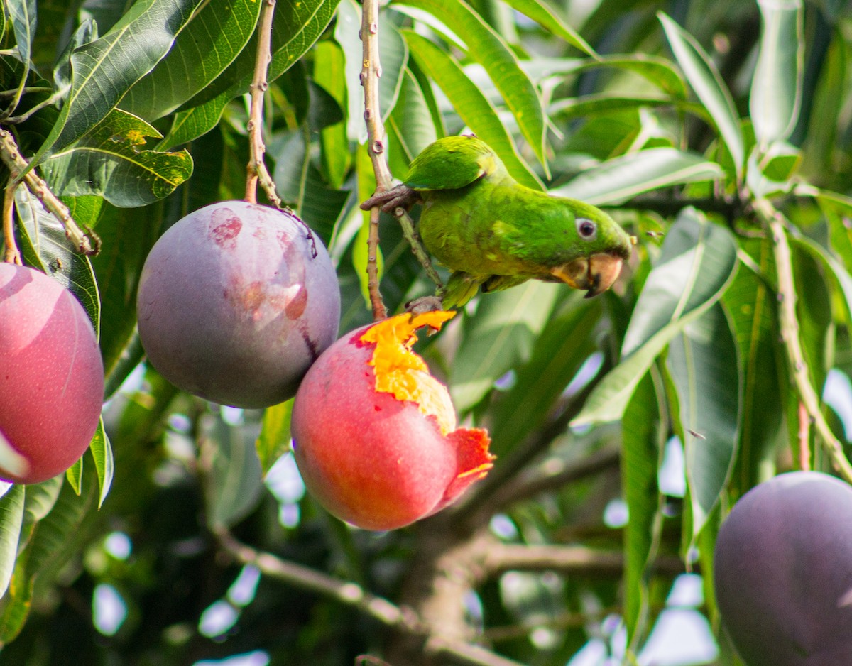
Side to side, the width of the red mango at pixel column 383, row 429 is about 88 millimetres.
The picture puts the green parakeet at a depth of 681 millimetres.
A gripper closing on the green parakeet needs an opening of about 66 millimetres.
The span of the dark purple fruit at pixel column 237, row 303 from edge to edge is 90 millimetres.
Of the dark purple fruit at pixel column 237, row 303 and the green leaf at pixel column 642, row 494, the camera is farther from the green leaf.
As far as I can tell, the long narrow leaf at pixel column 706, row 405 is 848 millimetres from the camera.
